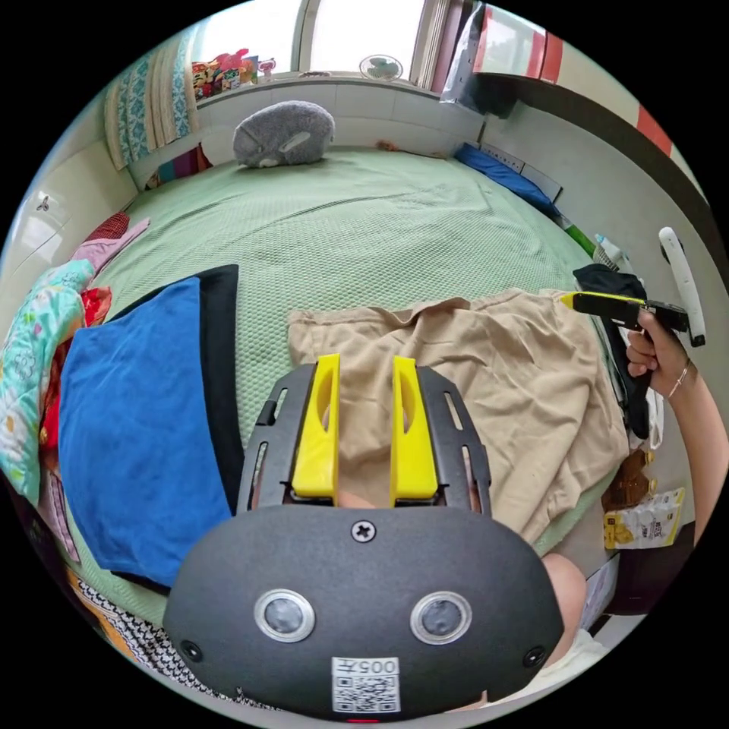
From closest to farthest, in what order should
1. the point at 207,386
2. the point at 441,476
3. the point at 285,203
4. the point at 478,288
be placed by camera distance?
the point at 441,476
the point at 207,386
the point at 478,288
the point at 285,203

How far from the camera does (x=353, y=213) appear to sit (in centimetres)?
36.9

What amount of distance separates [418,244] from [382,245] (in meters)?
0.065

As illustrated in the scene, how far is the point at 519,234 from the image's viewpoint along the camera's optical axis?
429 mm

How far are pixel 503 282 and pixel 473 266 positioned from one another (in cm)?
6.0

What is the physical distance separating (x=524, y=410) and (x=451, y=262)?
0.852ft

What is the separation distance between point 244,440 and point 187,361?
3.80 inches

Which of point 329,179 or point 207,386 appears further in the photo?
point 329,179

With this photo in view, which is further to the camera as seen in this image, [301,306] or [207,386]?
[301,306]

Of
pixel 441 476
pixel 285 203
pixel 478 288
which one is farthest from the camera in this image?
pixel 285 203

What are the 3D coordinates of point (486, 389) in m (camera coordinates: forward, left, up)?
(0.222, -0.136, -0.025)

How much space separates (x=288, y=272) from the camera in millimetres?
272

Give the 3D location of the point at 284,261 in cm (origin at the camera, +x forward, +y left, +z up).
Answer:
(28.2, 12.5, 15.9)

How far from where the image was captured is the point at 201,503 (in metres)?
0.118

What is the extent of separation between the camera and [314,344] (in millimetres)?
229

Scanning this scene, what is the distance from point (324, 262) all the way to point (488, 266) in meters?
0.288

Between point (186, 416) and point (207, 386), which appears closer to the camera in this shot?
point (186, 416)

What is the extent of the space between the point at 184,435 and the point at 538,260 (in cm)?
69.2

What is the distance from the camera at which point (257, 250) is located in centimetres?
29.1

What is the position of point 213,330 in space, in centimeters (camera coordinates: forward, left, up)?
(19.7, 17.1, 4.2)

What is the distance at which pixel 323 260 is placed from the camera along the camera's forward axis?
28.6cm

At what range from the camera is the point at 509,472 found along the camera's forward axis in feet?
0.628

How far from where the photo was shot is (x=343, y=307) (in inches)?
10.02
